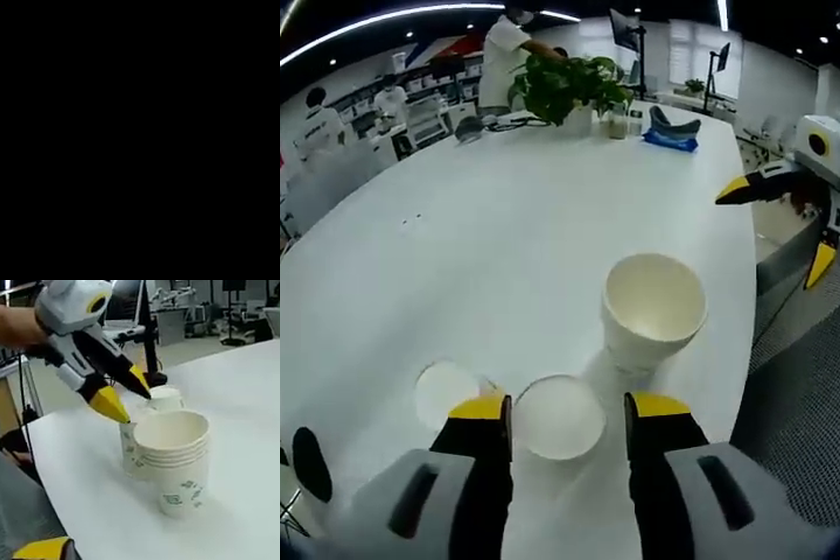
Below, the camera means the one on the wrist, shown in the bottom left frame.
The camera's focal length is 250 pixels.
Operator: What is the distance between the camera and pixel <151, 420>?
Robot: 26.3cm.
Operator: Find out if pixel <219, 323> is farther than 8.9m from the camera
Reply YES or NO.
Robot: NO.
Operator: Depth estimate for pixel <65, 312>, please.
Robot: 24.8cm.
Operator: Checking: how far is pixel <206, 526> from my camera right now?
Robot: 24.3cm.
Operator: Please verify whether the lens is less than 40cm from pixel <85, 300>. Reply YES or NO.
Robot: YES.
